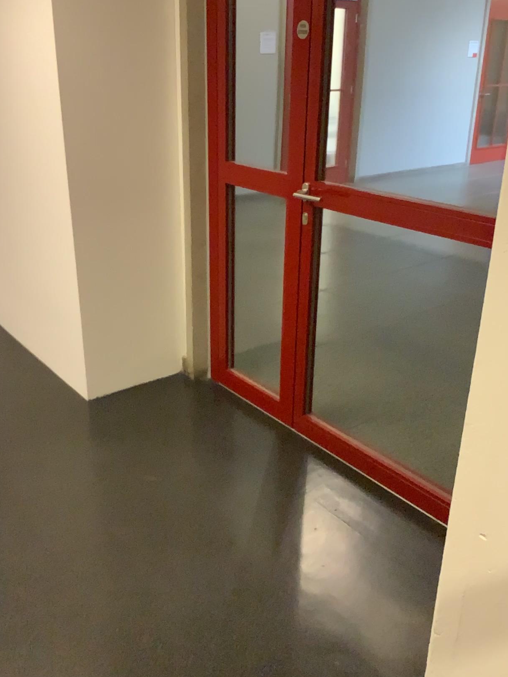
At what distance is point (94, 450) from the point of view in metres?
2.78

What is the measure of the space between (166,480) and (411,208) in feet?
4.44

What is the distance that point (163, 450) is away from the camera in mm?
2797

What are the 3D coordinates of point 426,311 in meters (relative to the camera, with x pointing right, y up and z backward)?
(1.10, 0.17, -4.26)

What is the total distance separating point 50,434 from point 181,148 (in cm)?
139

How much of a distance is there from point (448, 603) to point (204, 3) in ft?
7.68

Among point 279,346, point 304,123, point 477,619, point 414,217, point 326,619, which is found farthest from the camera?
point 279,346

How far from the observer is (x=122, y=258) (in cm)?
305

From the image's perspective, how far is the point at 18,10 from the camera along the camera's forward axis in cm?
282

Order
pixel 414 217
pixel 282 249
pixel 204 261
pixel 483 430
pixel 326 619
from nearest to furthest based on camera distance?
1. pixel 483 430
2. pixel 326 619
3. pixel 414 217
4. pixel 282 249
5. pixel 204 261

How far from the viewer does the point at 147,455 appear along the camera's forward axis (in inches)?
108

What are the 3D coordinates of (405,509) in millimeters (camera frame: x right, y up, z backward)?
(546, -619, -2447)

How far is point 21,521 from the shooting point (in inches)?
92.5

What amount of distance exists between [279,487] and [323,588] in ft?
1.75

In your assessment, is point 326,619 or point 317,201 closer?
point 326,619

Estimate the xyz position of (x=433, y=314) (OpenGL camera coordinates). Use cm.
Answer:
(112, 15, -420)

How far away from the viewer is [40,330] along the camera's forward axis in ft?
11.7

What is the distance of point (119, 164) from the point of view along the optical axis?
2.89m

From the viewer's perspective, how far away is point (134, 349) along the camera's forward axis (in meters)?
3.26

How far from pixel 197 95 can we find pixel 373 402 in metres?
1.61

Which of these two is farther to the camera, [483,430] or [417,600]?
[417,600]

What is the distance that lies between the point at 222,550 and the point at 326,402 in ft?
3.72

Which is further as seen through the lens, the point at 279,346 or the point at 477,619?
the point at 279,346
